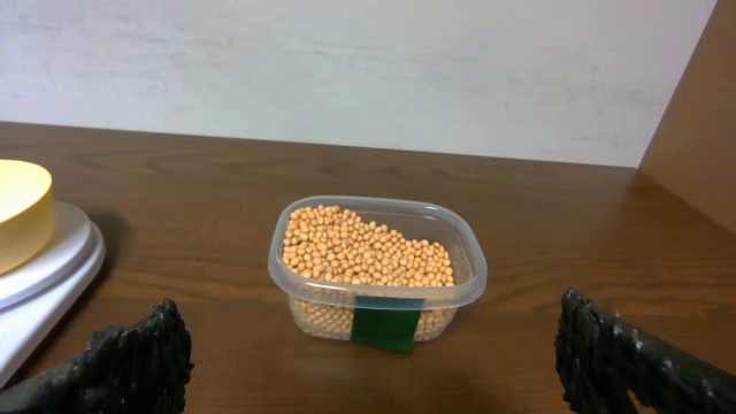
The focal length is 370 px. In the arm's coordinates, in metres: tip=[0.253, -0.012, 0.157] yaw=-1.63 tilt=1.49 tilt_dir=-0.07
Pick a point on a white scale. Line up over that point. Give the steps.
White scale: pixel (41, 286)
Going straight down, the gripper lands: below the image
Error right in the image: about -0.225 m
Error up in the image: about 0.138 m
Image right, in the arm's axes = (cos(yaw), sin(yaw)) = (cos(-1.63), sin(-1.63)) = (-0.059, -0.998)
Image up, in the arm's axes = (-sin(yaw), cos(yaw)) = (0.998, -0.059)
Move = error right * image right + error up * image up = -0.225 * (-0.059, -0.998) + 0.138 * (0.998, -0.059) = (0.151, 0.216) m
Target = tip + move = (0.253, -0.012) + (0.151, 0.216) = (0.404, 0.204) m
Length of the move = sqrt(0.151^2 + 0.216^2) = 0.264 m
Already lined up (within 0.02 m)? 0.264 >= 0.02, so no
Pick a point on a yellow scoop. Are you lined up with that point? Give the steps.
Yellow scoop: pixel (27, 197)
Going straight down, the gripper lands: below the image
Error right in the image: about -0.254 m
Error up in the image: about 0.183 m
Image right, in the arm's axes = (cos(yaw), sin(yaw)) = (cos(-1.63), sin(-1.63)) = (-0.059, -0.998)
Image up, in the arm's axes = (-sin(yaw), cos(yaw)) = (0.998, -0.059)
Move = error right * image right + error up * image up = -0.254 * (-0.059, -0.998) + 0.183 * (0.998, -0.059) = (0.198, 0.243) m
Target = tip + move = (0.253, -0.012) + (0.198, 0.243) = (0.451, 0.231) m
Length of the move = sqrt(0.198^2 + 0.243^2) = 0.313 m
Lined up (within 0.02 m)? 0.313 >= 0.02, so no
